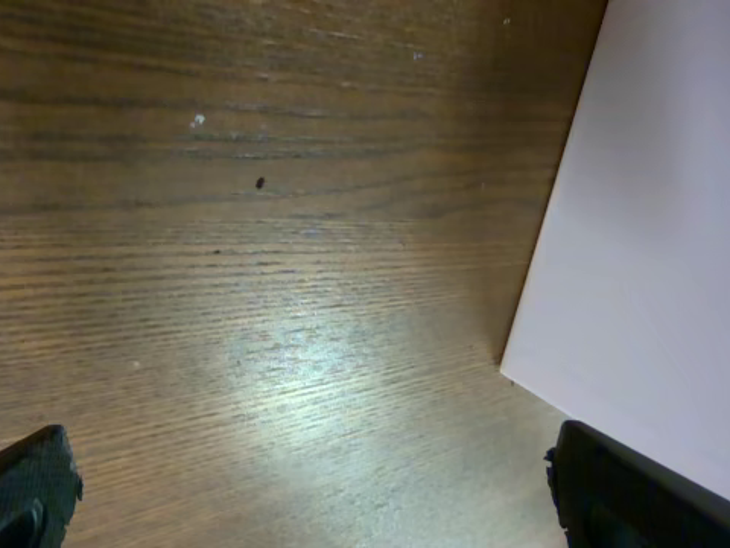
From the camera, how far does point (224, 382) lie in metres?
0.136

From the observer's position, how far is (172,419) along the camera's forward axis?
0.129 m

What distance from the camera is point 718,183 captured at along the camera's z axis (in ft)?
0.505

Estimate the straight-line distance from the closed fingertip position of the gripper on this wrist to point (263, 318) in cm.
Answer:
5.0

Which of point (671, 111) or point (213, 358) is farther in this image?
point (671, 111)

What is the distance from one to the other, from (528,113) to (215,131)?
0.363ft

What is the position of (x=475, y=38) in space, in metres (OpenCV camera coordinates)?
(0.031, -0.068, 0.146)

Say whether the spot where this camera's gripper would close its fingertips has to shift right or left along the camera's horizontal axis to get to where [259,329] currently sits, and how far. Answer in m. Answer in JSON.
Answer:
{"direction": "left", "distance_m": 0.020}

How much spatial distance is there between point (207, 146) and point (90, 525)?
0.106 metres

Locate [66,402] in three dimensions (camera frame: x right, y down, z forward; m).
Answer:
(-0.071, 0.030, 0.110)

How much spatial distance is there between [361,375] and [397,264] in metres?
0.041

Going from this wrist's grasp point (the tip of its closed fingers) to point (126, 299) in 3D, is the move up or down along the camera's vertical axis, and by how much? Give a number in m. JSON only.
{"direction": "up", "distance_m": 0.028}

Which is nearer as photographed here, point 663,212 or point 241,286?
point 241,286

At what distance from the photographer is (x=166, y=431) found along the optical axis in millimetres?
130

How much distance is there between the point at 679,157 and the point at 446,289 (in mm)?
82

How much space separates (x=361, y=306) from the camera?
0.517ft

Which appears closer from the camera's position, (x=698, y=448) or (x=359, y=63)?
(x=359, y=63)

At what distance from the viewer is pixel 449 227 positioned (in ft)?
0.555

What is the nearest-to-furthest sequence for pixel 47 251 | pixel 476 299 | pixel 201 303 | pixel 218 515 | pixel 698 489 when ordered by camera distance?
pixel 698 489 → pixel 47 251 → pixel 201 303 → pixel 218 515 → pixel 476 299

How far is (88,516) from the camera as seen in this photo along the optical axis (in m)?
0.125

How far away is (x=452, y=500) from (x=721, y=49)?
0.208 metres

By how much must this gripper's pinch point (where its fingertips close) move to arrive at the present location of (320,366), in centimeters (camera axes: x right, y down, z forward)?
(-0.5, -0.5, 6.1)

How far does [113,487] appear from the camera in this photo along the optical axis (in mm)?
126

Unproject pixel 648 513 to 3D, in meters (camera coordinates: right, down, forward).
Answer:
(0.039, 0.034, 0.073)

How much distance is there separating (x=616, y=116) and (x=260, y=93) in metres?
0.126

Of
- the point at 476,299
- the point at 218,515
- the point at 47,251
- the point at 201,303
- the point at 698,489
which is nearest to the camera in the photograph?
the point at 698,489

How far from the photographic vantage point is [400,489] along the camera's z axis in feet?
0.697
